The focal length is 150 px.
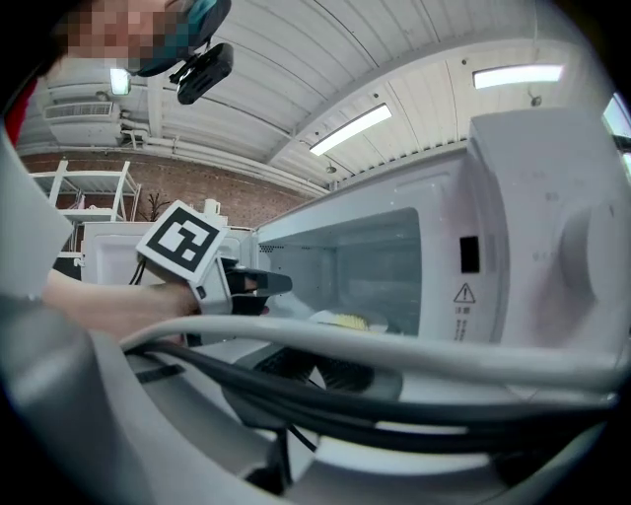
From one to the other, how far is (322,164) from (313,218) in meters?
2.841

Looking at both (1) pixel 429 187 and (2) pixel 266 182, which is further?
(2) pixel 266 182

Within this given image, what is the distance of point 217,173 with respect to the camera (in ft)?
6.201

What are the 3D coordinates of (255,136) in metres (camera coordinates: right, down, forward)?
(-0.864, -1.636, 1.769)

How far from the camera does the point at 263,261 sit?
271mm

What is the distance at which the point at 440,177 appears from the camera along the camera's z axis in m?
0.071

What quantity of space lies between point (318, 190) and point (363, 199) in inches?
120.86

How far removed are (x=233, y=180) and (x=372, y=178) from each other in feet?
8.505

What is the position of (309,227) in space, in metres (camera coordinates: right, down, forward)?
(-0.007, -0.025, 0.168)

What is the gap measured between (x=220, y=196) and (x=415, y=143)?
3179 mm

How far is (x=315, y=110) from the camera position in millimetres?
1385

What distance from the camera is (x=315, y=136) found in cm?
185.3

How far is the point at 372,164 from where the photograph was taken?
2.520m

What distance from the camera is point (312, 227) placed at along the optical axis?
16.5 centimetres

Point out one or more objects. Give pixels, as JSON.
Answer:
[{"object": "knob", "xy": [592, 238]}, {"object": "cable", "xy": [375, 340]}]

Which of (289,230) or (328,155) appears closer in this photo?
(289,230)

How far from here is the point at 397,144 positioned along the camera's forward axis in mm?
1918

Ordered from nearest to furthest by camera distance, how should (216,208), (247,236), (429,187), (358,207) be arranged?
(429,187) < (358,207) < (247,236) < (216,208)
